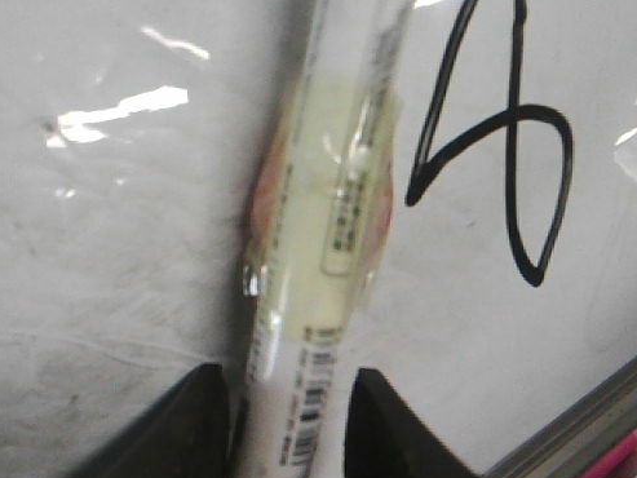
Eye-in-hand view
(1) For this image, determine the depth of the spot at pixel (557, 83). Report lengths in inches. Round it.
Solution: around 6in
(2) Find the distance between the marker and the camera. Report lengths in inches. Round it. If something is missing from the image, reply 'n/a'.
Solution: around 4in
